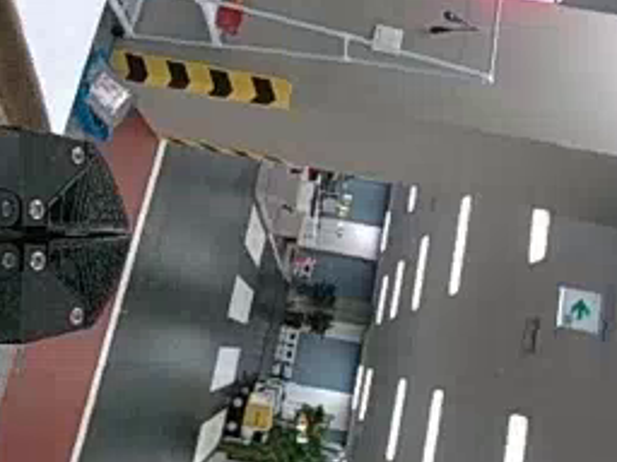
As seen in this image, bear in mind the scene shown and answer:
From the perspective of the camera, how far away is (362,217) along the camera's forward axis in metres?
14.256

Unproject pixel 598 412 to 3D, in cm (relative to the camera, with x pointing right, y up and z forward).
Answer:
(157.4, -98.7, 282.9)

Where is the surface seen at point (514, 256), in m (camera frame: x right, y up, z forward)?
(1.810, -0.222, 4.608)

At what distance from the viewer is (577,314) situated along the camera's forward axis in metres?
2.899

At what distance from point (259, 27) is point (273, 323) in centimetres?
1052.9

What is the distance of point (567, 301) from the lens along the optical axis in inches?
114.74

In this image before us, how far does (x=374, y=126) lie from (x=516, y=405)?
2.728m

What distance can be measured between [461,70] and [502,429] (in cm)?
306.1

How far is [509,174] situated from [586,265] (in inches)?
48.14

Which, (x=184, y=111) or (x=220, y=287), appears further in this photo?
(x=220, y=287)

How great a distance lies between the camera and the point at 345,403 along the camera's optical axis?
13.814 meters

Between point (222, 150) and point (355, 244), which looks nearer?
point (222, 150)

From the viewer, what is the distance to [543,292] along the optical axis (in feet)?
12.595

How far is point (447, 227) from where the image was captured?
25.351 feet

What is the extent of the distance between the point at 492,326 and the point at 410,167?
274.0cm

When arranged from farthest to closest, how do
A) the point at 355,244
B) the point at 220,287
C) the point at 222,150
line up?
the point at 355,244, the point at 220,287, the point at 222,150

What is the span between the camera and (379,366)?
10920 millimetres

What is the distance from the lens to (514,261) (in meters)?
4.580

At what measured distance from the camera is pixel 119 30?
2.242 m

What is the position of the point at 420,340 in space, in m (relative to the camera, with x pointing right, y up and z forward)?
(1.664, -1.632, 7.803)

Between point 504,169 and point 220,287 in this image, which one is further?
point 220,287

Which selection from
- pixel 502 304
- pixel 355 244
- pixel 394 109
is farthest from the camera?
pixel 355 244

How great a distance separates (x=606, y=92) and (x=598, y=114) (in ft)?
0.353
